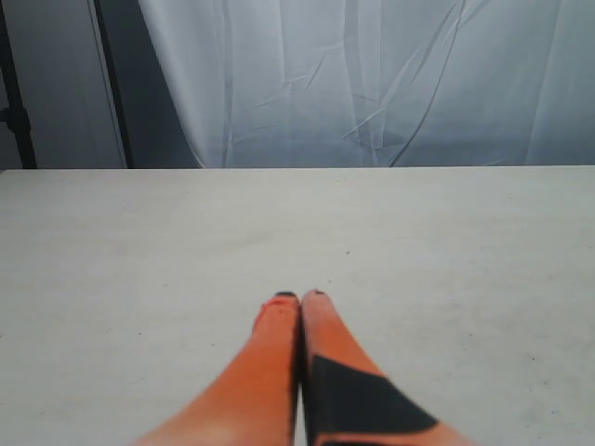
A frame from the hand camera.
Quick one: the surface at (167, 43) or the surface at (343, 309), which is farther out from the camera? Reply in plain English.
Comparing the surface at (343, 309) with the surface at (167, 43), the object at greater depth is the surface at (167, 43).
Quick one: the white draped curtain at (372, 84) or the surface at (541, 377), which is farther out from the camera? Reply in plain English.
Comparing the surface at (541, 377) with the white draped curtain at (372, 84), the object at greater depth is the white draped curtain at (372, 84).
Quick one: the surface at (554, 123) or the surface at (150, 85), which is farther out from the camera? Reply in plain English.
Comparing the surface at (150, 85) with the surface at (554, 123), the object at greater depth is the surface at (150, 85).
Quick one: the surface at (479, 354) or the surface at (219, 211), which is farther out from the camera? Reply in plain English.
Comparing the surface at (219, 211) with the surface at (479, 354), the object at greater depth is the surface at (219, 211).
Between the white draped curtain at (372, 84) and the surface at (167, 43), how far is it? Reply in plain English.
The Euclidean distance from the surface at (167, 43) to the white draped curtain at (372, 84) measures 31.9 centimetres.
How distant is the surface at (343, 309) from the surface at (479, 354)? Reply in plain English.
The surface at (479, 354) and the surface at (343, 309) sit about 11.4 centimetres from each other.
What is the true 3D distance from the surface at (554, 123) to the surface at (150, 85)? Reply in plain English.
The Euclidean distance from the surface at (554, 123) to the surface at (150, 85) measures 76.4 centimetres.
